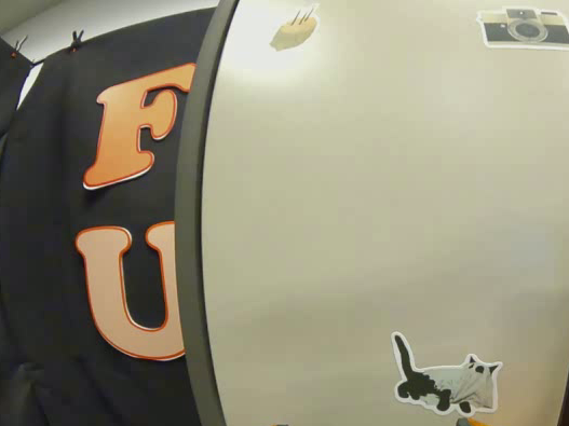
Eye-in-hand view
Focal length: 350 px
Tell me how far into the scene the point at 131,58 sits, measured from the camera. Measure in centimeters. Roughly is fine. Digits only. 75
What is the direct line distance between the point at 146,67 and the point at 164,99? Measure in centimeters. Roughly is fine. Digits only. 15
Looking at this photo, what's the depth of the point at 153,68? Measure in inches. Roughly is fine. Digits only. 29
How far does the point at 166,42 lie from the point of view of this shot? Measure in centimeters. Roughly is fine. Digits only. 75
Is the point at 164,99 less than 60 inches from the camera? Yes
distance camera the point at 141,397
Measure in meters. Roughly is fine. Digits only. 0.66
